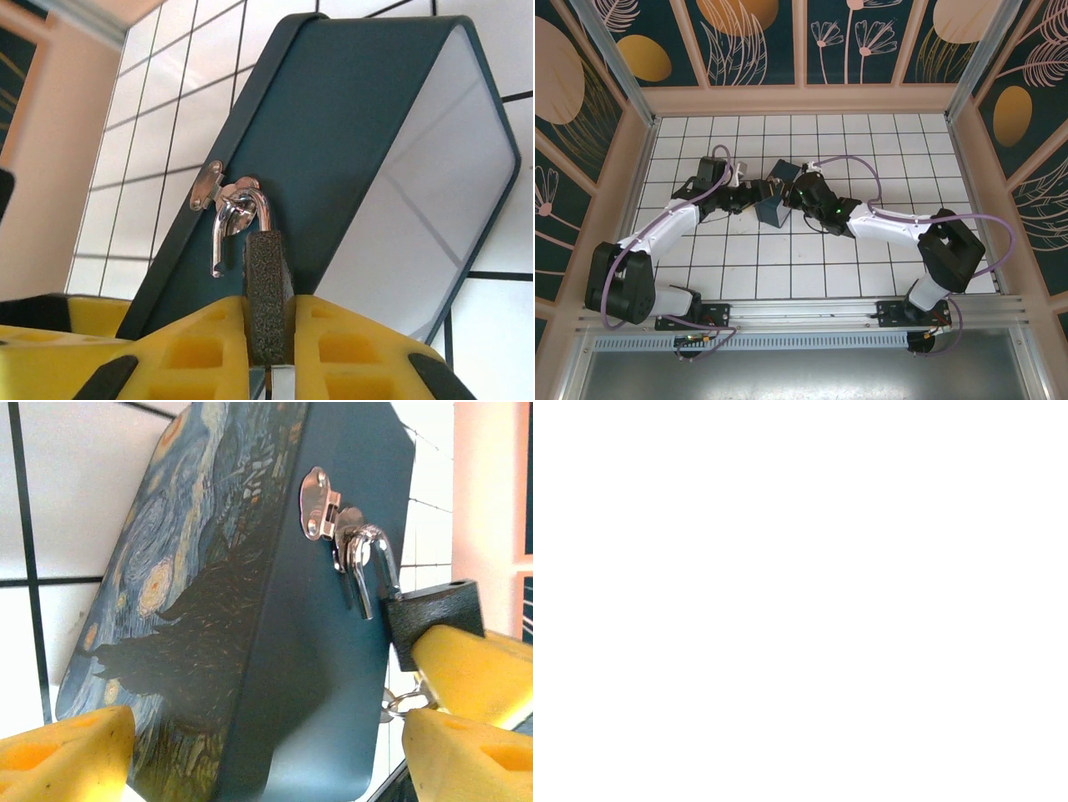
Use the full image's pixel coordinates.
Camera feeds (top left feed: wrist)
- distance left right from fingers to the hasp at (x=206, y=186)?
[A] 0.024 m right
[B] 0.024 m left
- [B]
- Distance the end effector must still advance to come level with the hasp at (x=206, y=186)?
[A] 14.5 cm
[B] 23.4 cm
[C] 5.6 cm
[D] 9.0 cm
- [C]
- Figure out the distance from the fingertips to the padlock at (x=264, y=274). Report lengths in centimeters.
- 2.0 cm.
